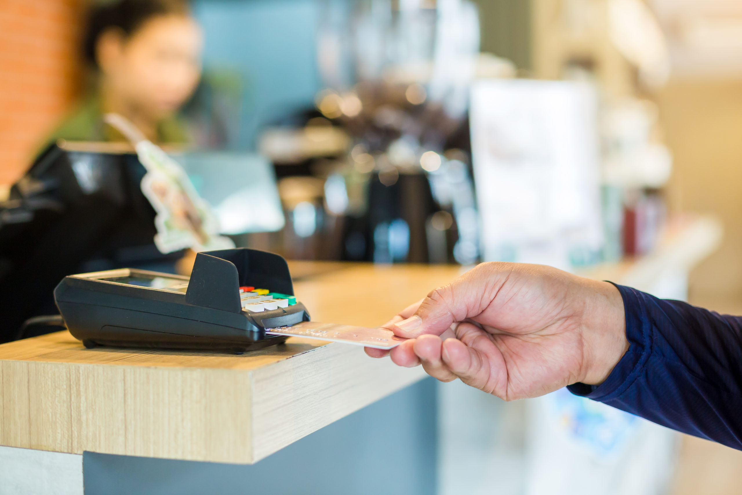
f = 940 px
the credit card z-depth - 21.4 in
the card reader terminal depth estimate - 21.7 in
distance between the card reader terminal at (185, 304) and the credit card at (340, 335) - 3.7 in
estimated depth of pixel (607, 342) - 26.4 in
more distant of pixel (306, 418) / pixel (5, 222) - Pixel (5, 222)
depth of pixel (53, 255) - 29.6 in
3D distance between pixel (607, 342) and pixel (306, 418) - 9.5 in
Euclidean distance pixel (5, 222) to pixel (53, 255) - 1.9 in
